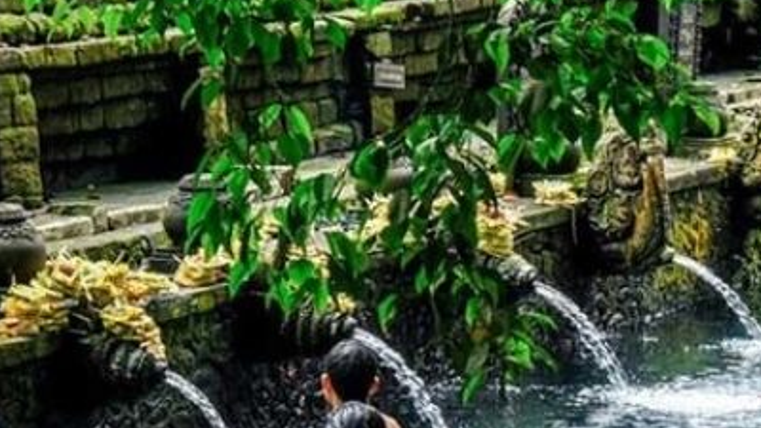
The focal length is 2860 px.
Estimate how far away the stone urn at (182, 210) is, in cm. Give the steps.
Edges: (199, 175), (171, 249)
Physical size ≈ 35.0 cm
Apparent size = √((199 - 171)² + (249 - 175)²) = 79 px
Distance = focal length × physical size / apparent size = 2860 × 35.0 / 79 = 1267.1 cm
